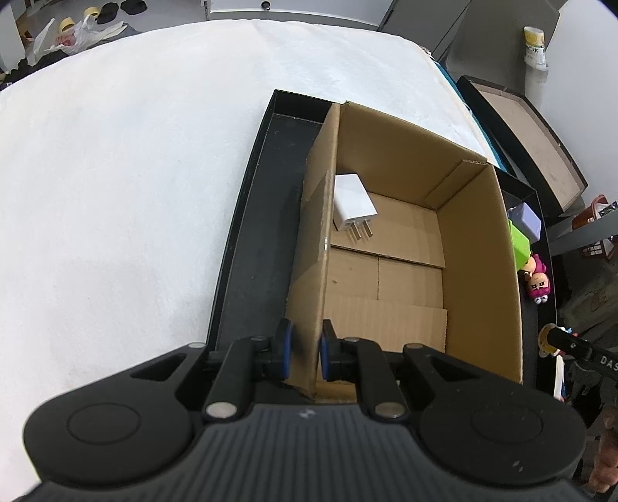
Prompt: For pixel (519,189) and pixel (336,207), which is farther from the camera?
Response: pixel (519,189)

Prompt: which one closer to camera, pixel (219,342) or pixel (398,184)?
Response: pixel (219,342)

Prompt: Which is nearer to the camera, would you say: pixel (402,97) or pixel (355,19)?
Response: pixel (402,97)

